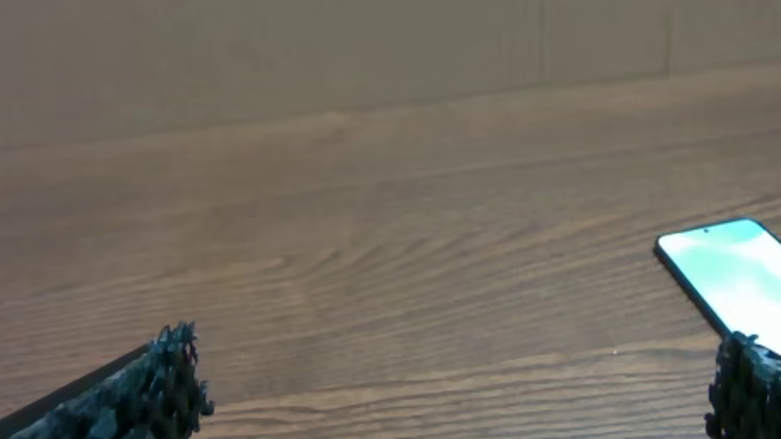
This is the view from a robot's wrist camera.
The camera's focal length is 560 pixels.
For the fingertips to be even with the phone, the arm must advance 185 mm.
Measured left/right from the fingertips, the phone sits 172 mm to the right.
